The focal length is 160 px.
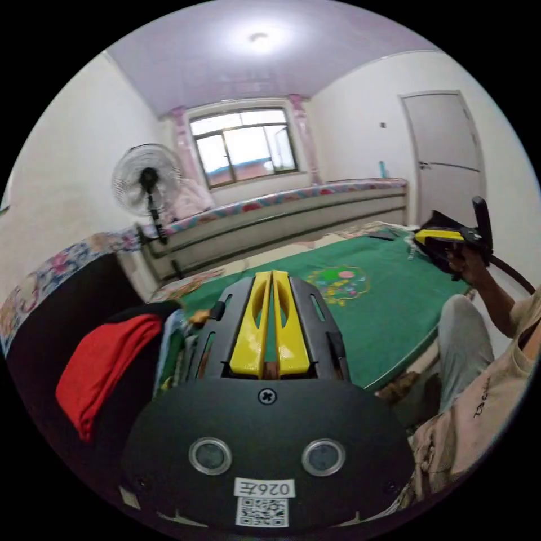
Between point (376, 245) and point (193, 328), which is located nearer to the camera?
point (193, 328)

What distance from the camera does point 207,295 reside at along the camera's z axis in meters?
0.763

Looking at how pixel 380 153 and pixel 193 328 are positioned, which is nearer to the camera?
pixel 193 328

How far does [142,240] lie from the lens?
3.792 ft

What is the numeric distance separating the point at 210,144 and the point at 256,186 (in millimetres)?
1401

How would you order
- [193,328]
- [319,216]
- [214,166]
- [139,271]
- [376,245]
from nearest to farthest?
[193,328]
[376,245]
[139,271]
[319,216]
[214,166]

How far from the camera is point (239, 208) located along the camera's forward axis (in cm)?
131.9

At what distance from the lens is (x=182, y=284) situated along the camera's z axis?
973mm

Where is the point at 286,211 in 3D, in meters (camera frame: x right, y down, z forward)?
(0.134, -0.609, 1.447)

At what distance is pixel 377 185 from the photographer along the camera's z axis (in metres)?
1.599

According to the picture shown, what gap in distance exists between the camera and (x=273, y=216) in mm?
1431

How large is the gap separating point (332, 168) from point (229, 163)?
7.439 feet

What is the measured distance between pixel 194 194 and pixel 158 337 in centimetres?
237.6

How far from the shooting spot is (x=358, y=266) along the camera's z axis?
2.334 feet

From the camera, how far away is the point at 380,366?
31.3 centimetres

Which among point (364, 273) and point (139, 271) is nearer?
point (364, 273)

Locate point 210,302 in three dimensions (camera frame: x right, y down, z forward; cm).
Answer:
(-29.7, 13.1, 72.2)

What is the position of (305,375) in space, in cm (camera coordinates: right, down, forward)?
(1.5, 4.5, 6.2)

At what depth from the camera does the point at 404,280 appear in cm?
54.5

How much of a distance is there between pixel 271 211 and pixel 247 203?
0.814 ft

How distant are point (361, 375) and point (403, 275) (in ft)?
1.677

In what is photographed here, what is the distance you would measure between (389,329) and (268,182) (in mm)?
3427

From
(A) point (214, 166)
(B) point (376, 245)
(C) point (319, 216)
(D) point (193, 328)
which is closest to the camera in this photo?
(D) point (193, 328)
